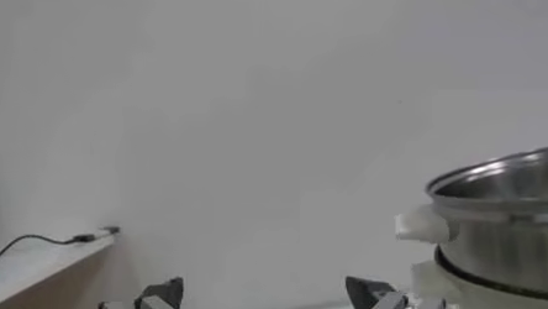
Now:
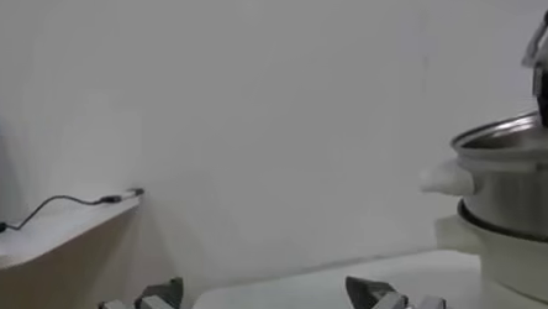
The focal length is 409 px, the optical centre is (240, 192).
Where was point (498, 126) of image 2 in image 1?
[471, 170]
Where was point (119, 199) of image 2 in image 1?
[92, 238]
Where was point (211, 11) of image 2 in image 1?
[191, 52]
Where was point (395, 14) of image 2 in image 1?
[371, 59]
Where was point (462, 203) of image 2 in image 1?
[438, 250]
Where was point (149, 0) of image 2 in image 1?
[130, 40]
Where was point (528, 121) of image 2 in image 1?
[501, 166]
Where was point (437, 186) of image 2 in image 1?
[412, 231]
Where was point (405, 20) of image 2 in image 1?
[380, 65]
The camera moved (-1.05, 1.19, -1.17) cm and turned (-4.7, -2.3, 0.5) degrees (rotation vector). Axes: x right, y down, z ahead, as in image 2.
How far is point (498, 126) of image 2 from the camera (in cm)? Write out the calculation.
Same point in image 1: (471, 170)
Lens distortion: small
Corrected for the turn = (471, 170) rotated by (4.7, 2.3, -0.5) degrees = (495, 133)
Shift in y = 133 − 126 = 7 px, too small to triangulate
Estimated depth ≈ 46.3 cm
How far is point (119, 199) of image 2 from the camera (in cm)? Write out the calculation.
Same point in image 1: (92, 238)
Lens distortion: small
Corrected for the turn = (92, 238) rotated by (4.7, 2.3, -0.5) degrees = (111, 205)
Shift in x = 111 − 119 = -8 px, too small to triangulate
Estimated depth ≈ 73.3 cm
